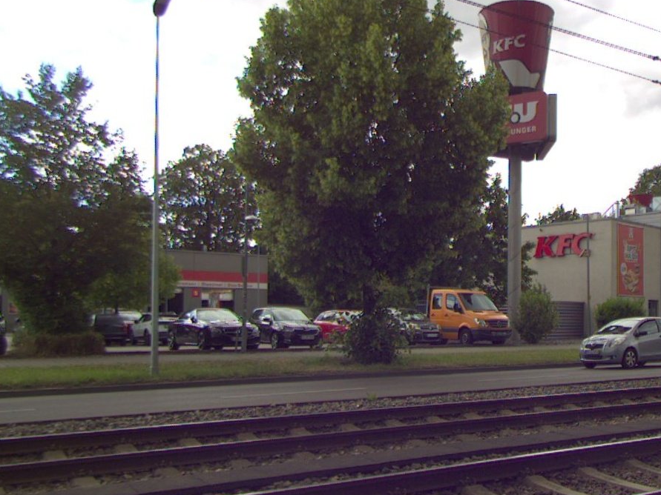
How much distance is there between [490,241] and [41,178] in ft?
65.3

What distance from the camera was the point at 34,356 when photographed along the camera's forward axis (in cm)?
1907

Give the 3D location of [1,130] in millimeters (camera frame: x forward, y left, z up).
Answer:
(22250, 9104, 3095)

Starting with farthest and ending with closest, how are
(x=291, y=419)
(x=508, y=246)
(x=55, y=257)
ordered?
(x=508, y=246) > (x=55, y=257) > (x=291, y=419)

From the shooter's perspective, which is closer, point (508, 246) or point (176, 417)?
point (176, 417)

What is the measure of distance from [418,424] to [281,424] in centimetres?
172

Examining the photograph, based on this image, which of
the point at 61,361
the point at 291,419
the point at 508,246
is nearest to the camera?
the point at 291,419

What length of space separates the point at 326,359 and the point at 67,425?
11679 millimetres

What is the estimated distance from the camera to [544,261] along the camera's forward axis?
44133 millimetres

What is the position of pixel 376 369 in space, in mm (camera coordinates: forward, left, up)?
(18951, -1231, -3053)

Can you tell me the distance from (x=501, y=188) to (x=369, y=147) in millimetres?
19483

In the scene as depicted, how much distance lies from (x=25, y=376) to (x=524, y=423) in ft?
35.7

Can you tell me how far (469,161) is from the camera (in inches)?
774

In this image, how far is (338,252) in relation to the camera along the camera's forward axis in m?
19.1

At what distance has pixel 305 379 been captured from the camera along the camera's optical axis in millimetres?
15940

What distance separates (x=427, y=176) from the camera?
20.3m

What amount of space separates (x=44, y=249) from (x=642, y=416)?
56.8 feet

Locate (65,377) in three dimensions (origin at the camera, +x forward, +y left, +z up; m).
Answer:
(15.62, 5.32, -2.57)

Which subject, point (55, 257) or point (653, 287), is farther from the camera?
point (653, 287)

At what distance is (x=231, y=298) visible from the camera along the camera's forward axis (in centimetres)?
6686

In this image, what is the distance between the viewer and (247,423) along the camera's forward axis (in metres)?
8.62

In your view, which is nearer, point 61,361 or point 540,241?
point 61,361

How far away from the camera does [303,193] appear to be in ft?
62.1
